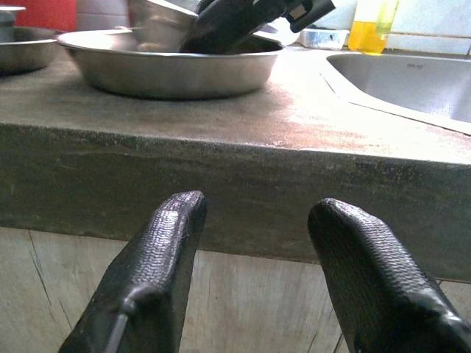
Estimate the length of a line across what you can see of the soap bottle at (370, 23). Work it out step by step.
True size ~ 6.8 cm
Endpoints: (354, 20), (390, 28)
Size in the image = sqrt((390 - 354)**2 + (28 - 20)**2) = 37 px
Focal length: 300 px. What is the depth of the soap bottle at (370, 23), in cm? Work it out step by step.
Distance from the camera = focal length * true size / size in the image = 300 * 6.8 / 37 = 55.1 cm
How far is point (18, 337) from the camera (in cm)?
31.7
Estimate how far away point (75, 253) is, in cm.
23.7
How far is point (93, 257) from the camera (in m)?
0.237
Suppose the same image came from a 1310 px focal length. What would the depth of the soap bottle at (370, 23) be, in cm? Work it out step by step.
Distance from the camera = focal length * true size / size in the image = 1310 * 6.8 / 37 = 240.8 cm
